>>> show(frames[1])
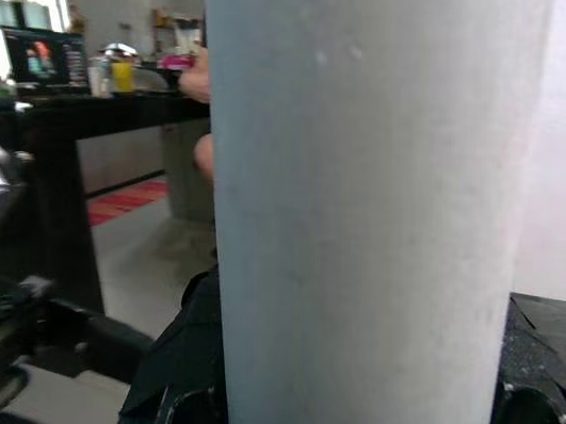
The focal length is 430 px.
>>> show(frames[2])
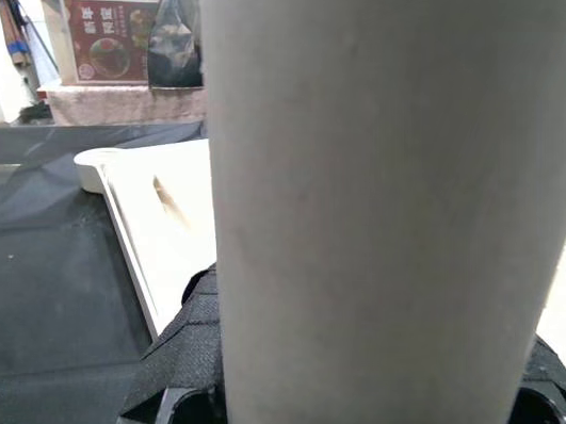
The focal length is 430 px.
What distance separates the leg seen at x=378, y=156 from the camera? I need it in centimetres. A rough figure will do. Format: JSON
{"estimate_cm": 5}
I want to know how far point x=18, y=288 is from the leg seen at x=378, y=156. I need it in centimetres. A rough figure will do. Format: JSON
{"estimate_cm": 32}
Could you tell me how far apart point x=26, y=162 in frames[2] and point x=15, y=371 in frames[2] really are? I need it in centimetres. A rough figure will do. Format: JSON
{"estimate_cm": 37}
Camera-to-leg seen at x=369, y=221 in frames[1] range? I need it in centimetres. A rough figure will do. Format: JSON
{"estimate_cm": 5}
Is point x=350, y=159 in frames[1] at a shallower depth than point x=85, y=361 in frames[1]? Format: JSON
{"estimate": true}
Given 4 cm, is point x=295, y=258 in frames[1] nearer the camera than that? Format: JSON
{"estimate": false}
